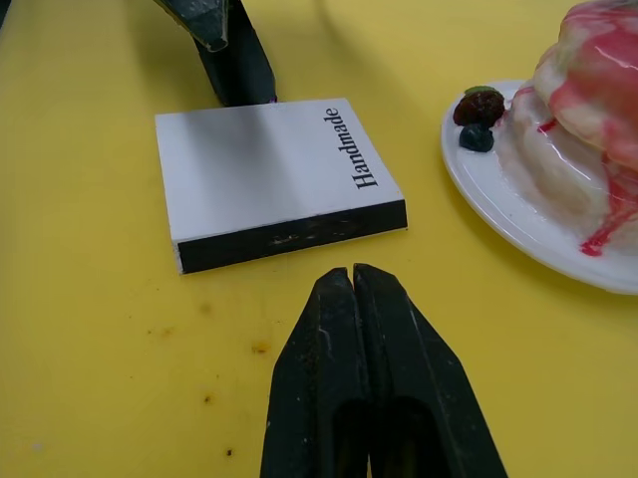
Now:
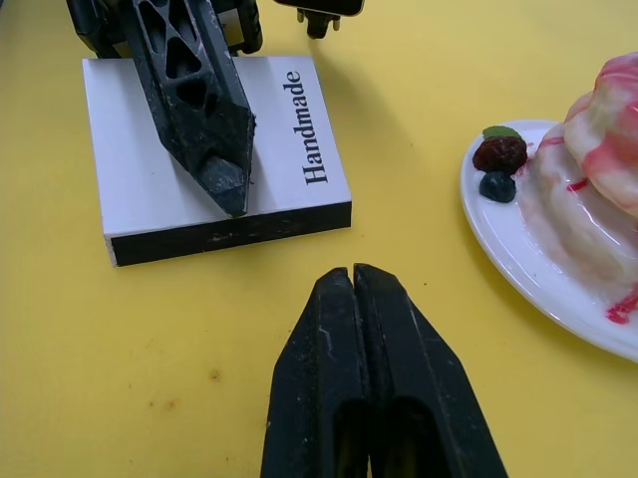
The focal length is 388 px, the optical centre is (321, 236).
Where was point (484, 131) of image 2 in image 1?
[466, 91]
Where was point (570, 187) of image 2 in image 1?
[540, 129]
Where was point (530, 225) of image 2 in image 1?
[507, 171]
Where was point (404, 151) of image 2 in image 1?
[388, 114]
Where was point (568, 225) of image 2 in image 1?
[540, 165]
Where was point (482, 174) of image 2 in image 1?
[461, 128]
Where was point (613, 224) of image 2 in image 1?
[580, 158]
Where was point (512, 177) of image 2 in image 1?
[490, 129]
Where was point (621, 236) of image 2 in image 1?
[588, 169]
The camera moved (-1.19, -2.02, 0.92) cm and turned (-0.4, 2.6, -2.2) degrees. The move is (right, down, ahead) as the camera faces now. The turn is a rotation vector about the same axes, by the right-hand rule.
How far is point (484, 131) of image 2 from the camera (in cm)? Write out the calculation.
Same point in image 1: (466, 91)
Lens distortion: small
With the camera's turn undone = (466, 91) rotated by (0.4, -2.6, 2.2) degrees = (452, 96)
Parallax in y = 96 - 131 = -35 px
Pixels from centre = 96 - 236 = -140 px
Depth = (focal length * move down - pixels from centre * move ahead) / parallax = (388 * (-2.02) - (-140) * 0.92) / (-35) = (-783.76 - (-128.8)) / (-35) = -654.96 / (-35) = 18.7 cm
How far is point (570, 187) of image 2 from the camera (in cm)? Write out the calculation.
Same point in image 1: (540, 129)
Lens distortion: small
With the camera's turn undone = (540, 129) rotated by (0.4, -2.6, 2.2) degrees = (522, 137)
Parallax in y = 137 - 187 = -50 px
Pixels from centre = 137 - 236 = -99 px
Depth = (focal length * move down - pixels from centre * move ahead) / parallax = (388 * (-2.02) - (-99) * 0.92) / (-50) = (-783.76 - (-91.08)) / (-50) = -692.68 / (-50) = 13.9 cm
